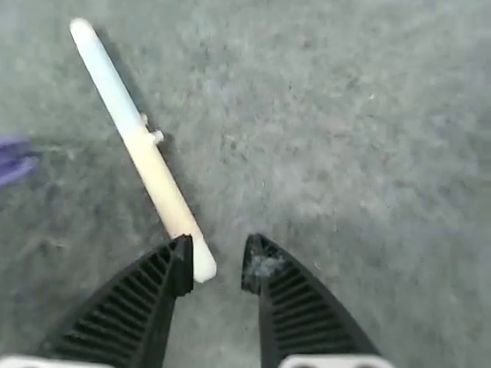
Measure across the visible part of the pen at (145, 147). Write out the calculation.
Physical size ≈ 1.7 cm
Opposite edges: (130, 155), (163, 138)
Apparent size = √((163 - 130)² + (155 - 138)²) = 37 px
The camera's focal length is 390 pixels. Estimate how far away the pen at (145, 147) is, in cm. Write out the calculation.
Distance = focal length · physical size / apparent size = 390 · 1.7 / 37 = 17.9 cm
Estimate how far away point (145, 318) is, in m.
0.094
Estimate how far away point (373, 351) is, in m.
0.081
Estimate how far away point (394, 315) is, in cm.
14.9
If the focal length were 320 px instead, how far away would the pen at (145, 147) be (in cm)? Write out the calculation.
Distance = focal length · physical size / apparent size = 320 · 1.7 / 37 = 14.7 cm
